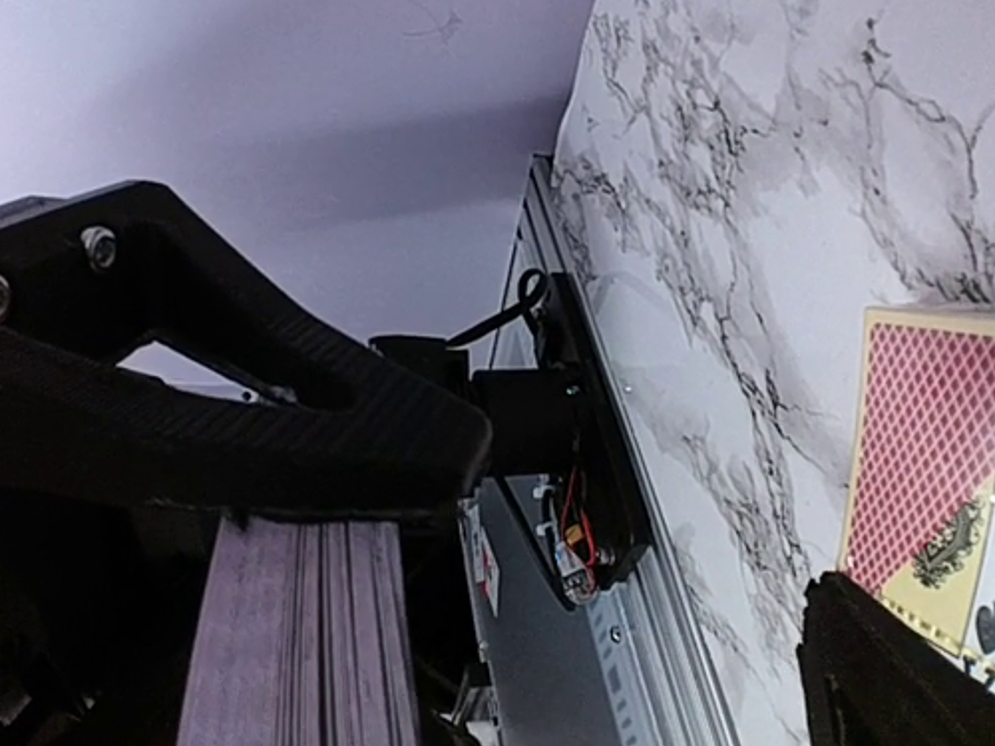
To bring the fingertips to the box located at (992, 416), the gripper must move 8.7 centimetres to the right, 1.4 centimetres up and 2.8 centimetres forward.
